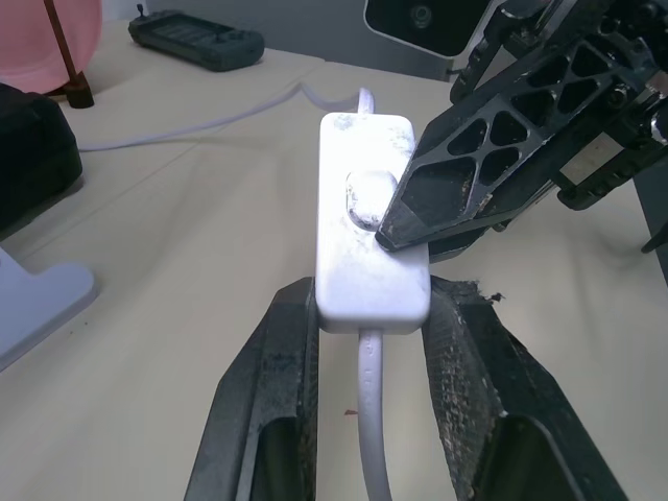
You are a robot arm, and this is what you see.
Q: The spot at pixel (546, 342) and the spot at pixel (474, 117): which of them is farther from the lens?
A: The spot at pixel (546, 342)
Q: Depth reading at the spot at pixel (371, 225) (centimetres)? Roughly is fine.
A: 10 cm
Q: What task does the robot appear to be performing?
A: Manipulating a white device on a cord with two grippers
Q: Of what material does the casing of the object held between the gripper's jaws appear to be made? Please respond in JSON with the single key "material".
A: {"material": "plastic"}
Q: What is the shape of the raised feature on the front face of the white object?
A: The raised feature is round.
